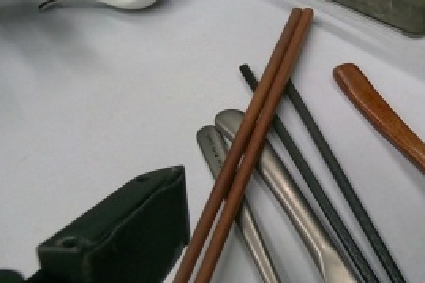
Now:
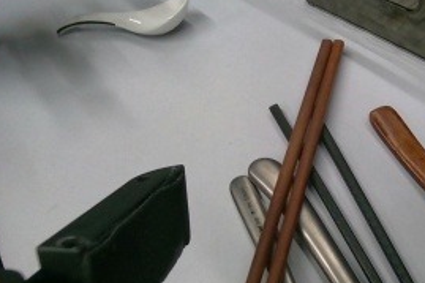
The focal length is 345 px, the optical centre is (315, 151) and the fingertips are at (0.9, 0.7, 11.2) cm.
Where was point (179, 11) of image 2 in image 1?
out of view
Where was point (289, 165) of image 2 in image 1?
[253, 112]
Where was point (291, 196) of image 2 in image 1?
[252, 139]
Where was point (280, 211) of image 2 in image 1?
[241, 151]
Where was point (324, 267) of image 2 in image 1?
[280, 198]
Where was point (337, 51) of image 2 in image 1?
[306, 17]
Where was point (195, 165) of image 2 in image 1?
[165, 118]
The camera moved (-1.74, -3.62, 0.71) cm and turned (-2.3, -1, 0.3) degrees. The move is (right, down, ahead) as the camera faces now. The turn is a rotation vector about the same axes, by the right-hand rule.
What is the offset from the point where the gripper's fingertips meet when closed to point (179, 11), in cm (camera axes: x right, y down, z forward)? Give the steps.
In image 1: out of view, so can't triangulate
Depth ≈ 27.2 cm
Right of the camera ≈ -10.9 cm
Down from the camera ≈ -11.1 cm
From the fingertips = (right, down, depth) - fingertips = (-10.9, -11.1, 27.2) - (0.9, 0.7, 11.2) = (-11.8, -11.8, 16.0) cm
Would closing now pinch that exact spot? no
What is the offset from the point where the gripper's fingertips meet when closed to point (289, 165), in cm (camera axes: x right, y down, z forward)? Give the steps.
In image 1: (253, 112)
Lens distortion: small
Corrected for the turn = (253, 112) rotated by (2.3, 1, -0.3) degrees = (259, 98)
Parallax in y = 98 - 165 = -67 px
Pixels from centre = 98 - 151 = -53 px
Depth = (focal length · move down - pixels from centre · move ahead) / parallax = (345 · (-3.62) - (-53) · 0.71) / (-67) = (-1248.9 - (-37.63)) / (-67) = -1211.27 / (-67) = 18.1 cm
Right of the camera = (x - centre x) · depth / focal length = (289 - 315) · 18.1 / 345 = -1.4 cm
Down from the camera = (y - centre y) · depth / focal length = (165 - 151) · 18.1 / 345 = 0.7 cm
From the fingertips = (right, down, depth) - fingertips = (-1.4, 0.7, 18.1) - (0.9, 0.7, 11.2) = (-2.3, 0.0, 6.9) cm
Would closing now pinch that exact spot? no
